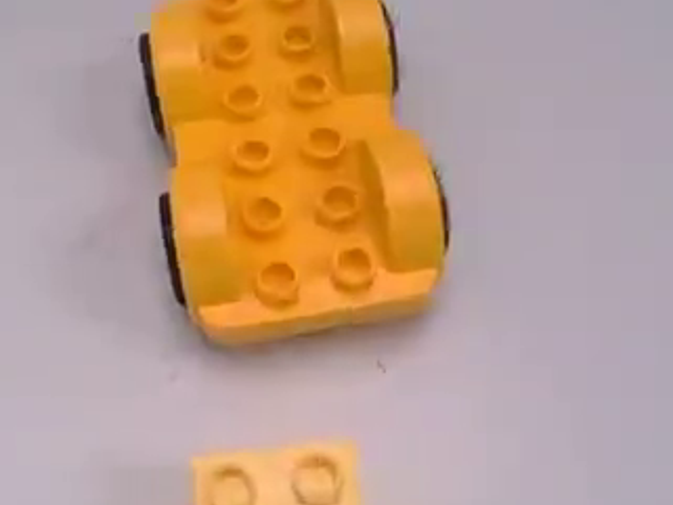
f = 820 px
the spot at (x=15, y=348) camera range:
18.6 cm
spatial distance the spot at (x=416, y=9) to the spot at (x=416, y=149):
7.8 cm
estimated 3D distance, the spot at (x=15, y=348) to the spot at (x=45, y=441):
2.4 cm
